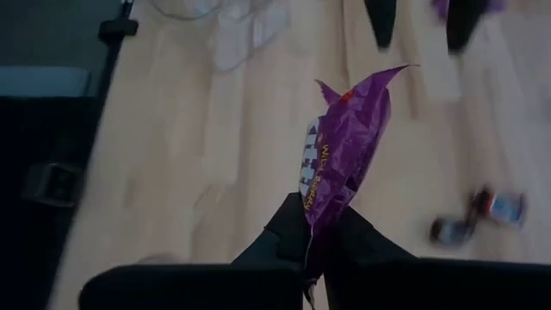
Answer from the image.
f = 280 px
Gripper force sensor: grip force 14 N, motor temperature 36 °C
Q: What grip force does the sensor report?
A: The sensor reports a grip force of 14 N.
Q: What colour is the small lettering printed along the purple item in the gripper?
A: Yellow
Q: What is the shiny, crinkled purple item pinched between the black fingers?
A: A plastic packet
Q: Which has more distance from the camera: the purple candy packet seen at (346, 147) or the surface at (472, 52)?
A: The farther one is the surface at (472, 52).
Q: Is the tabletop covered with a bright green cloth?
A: No, it isn't
